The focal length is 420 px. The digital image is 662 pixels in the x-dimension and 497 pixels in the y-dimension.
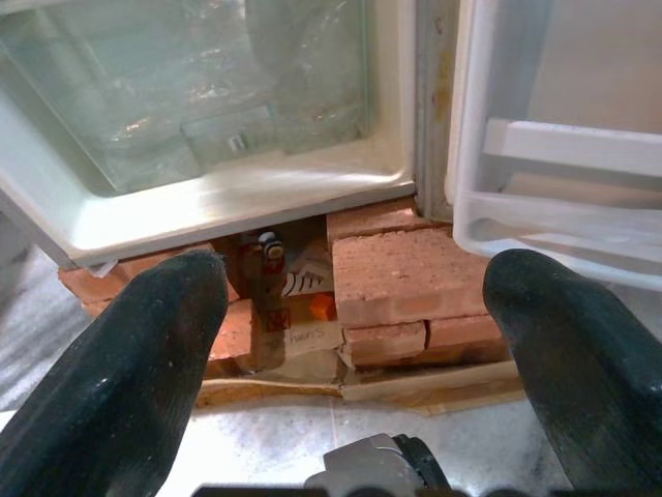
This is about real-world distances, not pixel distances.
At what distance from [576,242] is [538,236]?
26 millimetres

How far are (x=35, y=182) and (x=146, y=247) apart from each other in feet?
0.414

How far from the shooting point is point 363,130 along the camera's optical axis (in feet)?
1.714

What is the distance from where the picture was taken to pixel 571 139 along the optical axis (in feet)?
0.851

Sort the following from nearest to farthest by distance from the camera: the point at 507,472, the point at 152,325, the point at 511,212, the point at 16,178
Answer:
the point at 152,325
the point at 511,212
the point at 16,178
the point at 507,472

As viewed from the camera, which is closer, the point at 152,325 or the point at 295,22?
the point at 152,325

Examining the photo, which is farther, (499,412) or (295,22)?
(499,412)

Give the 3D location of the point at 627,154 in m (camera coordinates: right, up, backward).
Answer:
(0.176, 0.056, -0.252)

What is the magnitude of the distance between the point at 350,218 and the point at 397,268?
91 mm

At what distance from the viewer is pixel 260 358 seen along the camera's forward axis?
59.9cm

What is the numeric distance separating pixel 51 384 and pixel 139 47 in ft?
1.451

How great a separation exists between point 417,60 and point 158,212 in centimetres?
33.6

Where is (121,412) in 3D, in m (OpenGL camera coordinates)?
(-0.030, -0.023, -0.059)

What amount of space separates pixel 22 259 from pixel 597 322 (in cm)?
100.3

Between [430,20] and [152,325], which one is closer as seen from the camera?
[152,325]

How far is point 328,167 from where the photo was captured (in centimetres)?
50.5

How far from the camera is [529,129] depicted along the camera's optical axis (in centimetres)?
26.6

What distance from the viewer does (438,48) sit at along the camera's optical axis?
0.323 m

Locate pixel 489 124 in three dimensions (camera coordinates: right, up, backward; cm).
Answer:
(10.0, 7.9, -27.1)

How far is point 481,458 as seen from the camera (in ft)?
1.668

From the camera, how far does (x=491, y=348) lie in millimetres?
524

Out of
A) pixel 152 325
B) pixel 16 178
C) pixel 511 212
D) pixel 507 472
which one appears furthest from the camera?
pixel 507 472

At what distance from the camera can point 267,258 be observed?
0.722 m
